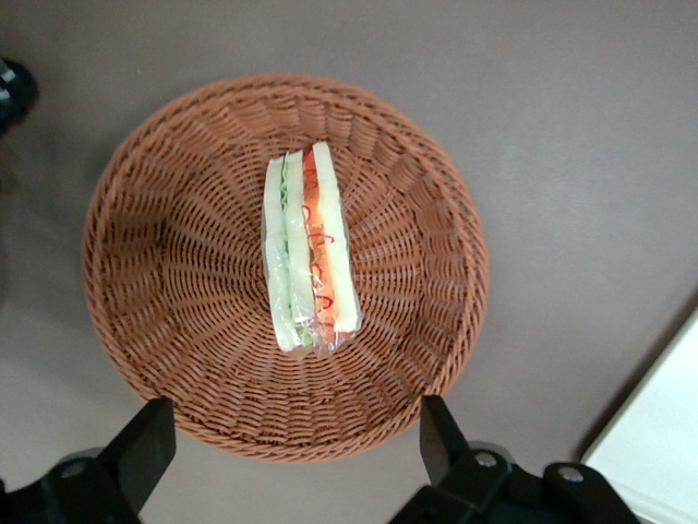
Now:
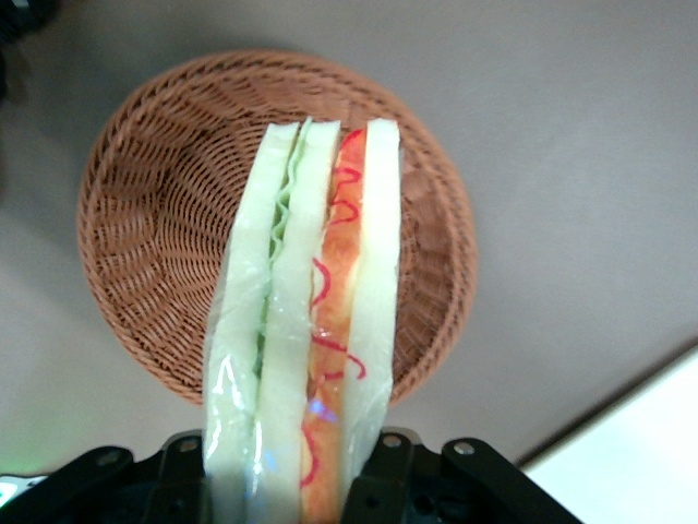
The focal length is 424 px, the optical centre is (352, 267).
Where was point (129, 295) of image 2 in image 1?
[147, 353]
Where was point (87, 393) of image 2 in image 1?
hidden
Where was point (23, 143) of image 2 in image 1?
[20, 230]
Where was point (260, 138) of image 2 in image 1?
[247, 168]
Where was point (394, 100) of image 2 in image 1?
[363, 93]
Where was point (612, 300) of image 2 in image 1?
[625, 244]
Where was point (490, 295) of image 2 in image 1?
[504, 269]
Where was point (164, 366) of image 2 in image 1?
[195, 419]
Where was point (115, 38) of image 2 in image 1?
[92, 110]
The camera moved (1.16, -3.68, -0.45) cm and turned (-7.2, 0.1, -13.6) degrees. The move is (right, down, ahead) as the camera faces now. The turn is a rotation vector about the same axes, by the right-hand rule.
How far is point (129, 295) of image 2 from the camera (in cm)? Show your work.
Match in image 1: (147, 353)
Lens distortion: small
Corrected for the turn = (147, 353) rotated by (7.2, -0.1, 13.6) degrees = (140, 249)
Shift in y = 249 − 295 = -46 px
Pixels from centre = 249 − 267 = -18 px
Depth = (focal length × move down − pixels from centre × move ahead) ÷ shift = (424 × (-3.68) − (-18) × (-0.45)) ÷ (-46) = (-1560.32 − 8.1) ÷ (-46) = -1568.42 ÷ (-46) = 34.1 cm
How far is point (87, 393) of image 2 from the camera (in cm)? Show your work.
Match in image 1: hidden, so can't triangulate
Depth by eye ≈ 44.0 cm
